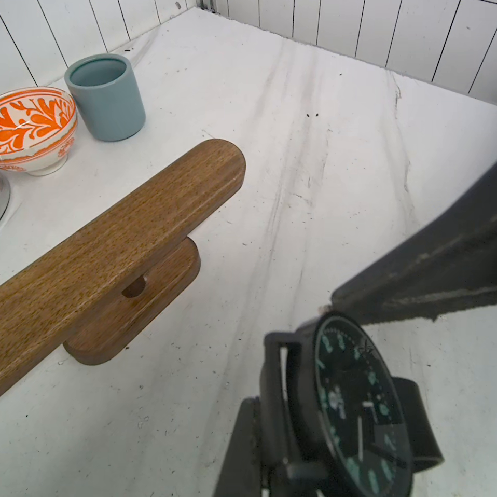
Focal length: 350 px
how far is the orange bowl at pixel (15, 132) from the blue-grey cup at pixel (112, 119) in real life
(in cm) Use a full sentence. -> distance from the blue-grey cup at pixel (112, 119) to the orange bowl at pixel (15, 132) is roughly 10.9 cm
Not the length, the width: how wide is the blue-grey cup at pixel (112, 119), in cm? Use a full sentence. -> The blue-grey cup at pixel (112, 119) measures 7.1 cm across.
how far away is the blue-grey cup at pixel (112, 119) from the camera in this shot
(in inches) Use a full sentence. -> The depth of the blue-grey cup at pixel (112, 119) is 16.5 in.
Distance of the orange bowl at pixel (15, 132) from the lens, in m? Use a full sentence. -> The range from the camera to the orange bowl at pixel (15, 132) is 0.403 m.
